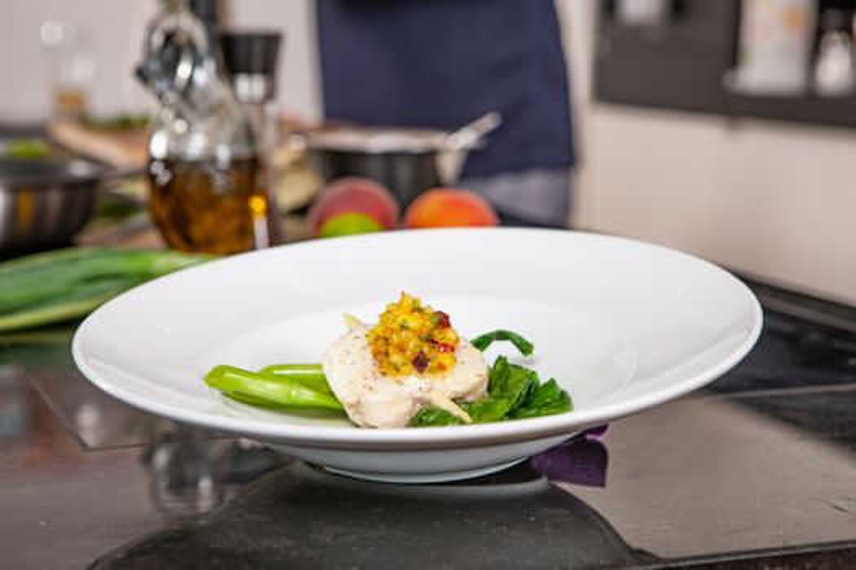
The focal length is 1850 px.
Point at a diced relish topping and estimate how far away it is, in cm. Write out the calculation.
Location: (413, 339)
Edges: (370, 329), (454, 350)
Apparent size = √((454 − 370)² + (350 − 329)²) = 87 px
Real size ≈ 3.4 cm
Distance = focal length × real size ÷ apparent size = 1850 × 3.4 ÷ 87 = 72.3 cm
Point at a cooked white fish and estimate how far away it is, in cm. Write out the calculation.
Location: (398, 391)
Edges: (326, 377), (486, 390)
Apparent size = √((486 − 326)² + (390 − 377)²) = 161 px
Real size ≈ 6.3 cm
Distance = focal length × real size ÷ apparent size = 1850 × 6.3 ÷ 161 = 72.4 cm
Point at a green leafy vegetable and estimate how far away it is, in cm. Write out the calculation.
Location: (320, 396)
Edges: (206, 380), (568, 396)
Apparent size = √((568 − 206)² + (396 − 380)²) = 362 px
Real size ≈ 14.5 cm
Distance = focal length × real size ÷ apparent size = 1850 × 14.5 ÷ 362 = 74.1 cm
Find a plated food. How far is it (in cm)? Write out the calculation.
Location: (480, 282)
Edges: (74, 350), (758, 321)
Apparent size = √((758 − 74)² + (350 − 321)²) = 685 px
Real size ≈ 29.2 cm
Distance = focal length × real size ÷ apparent size = 1850 × 29.2 ÷ 685 = 78.9 cm
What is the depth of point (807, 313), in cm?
95.9
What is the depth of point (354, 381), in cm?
72.3
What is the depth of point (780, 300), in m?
0.986
